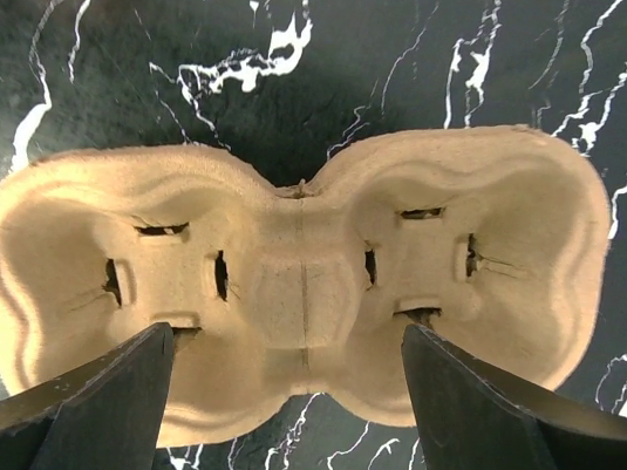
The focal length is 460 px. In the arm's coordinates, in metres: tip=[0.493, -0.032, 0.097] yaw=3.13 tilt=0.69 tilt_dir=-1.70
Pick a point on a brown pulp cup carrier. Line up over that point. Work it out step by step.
Brown pulp cup carrier: pixel (468, 232)
Spot straight below the gripper: (284, 325)
Gap right in the image ≈ 0.084 m
Gap up in the image ≈ 0.026 m
Image right, in the arm's axes = (cos(yaw), sin(yaw)) = (cos(3.13), sin(3.13)) = (-1.000, 0.012)
Image up, in the arm's axes = (-sin(yaw), cos(yaw)) = (-0.012, -1.000)
Move = gap right * image right + gap up * image up = 0.084 * (-1.000, 0.012) + 0.026 * (-0.012, -1.000) = (-0.084, -0.025) m
Target = tip + move = (0.493, -0.032) + (-0.084, -0.025) = (0.409, -0.057) m
Length of the move = sqrt((-0.084)^2 + (-0.025)^2) = 0.088 m
Lined up to begin with (within 0.02 m)? 0.088 >= 0.02, so no
